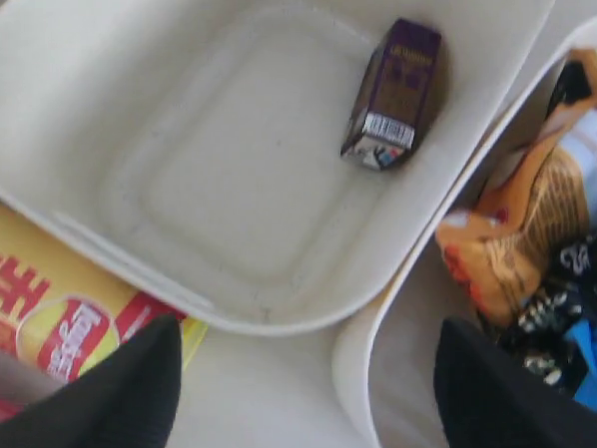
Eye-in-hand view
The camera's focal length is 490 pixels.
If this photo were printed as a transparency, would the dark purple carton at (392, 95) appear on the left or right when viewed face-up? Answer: Right
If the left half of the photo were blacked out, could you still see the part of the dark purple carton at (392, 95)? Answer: Yes
